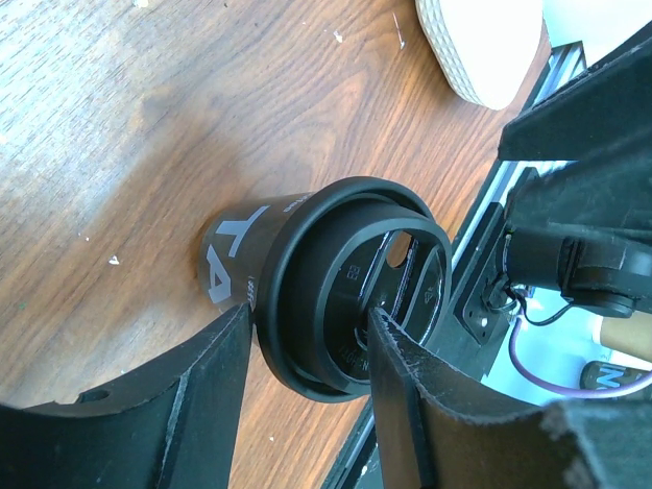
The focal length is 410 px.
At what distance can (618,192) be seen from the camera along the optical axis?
107 mm

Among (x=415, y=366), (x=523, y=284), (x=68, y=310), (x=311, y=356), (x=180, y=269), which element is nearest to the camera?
(x=415, y=366)

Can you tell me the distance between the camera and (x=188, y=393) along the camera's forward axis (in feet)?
0.26

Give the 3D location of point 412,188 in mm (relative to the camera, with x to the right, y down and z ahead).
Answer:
(69, -45, 323)

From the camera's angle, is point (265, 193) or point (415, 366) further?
point (265, 193)

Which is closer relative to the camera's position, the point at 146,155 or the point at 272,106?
the point at 146,155

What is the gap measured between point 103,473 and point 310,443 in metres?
0.26

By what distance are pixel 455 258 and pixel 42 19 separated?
333mm

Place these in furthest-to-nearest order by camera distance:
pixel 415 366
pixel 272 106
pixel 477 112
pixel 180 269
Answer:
1. pixel 477 112
2. pixel 272 106
3. pixel 180 269
4. pixel 415 366

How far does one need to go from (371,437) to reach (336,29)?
0.30m

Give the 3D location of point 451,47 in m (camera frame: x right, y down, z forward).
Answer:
(0.088, -0.139, 0.284)

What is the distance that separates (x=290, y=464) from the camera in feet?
0.90

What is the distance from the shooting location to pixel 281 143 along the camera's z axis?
0.24m

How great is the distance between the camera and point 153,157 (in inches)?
7.55

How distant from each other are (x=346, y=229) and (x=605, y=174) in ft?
0.24

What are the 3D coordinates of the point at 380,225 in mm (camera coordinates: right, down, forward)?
(18, -6, 135)

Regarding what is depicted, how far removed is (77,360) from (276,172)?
0.450 ft

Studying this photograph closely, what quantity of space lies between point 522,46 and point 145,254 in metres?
0.34

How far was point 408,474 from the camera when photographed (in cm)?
7.2

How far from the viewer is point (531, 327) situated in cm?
49.4

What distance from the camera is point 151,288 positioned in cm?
19.8

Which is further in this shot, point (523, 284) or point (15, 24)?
point (523, 284)

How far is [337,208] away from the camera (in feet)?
0.48
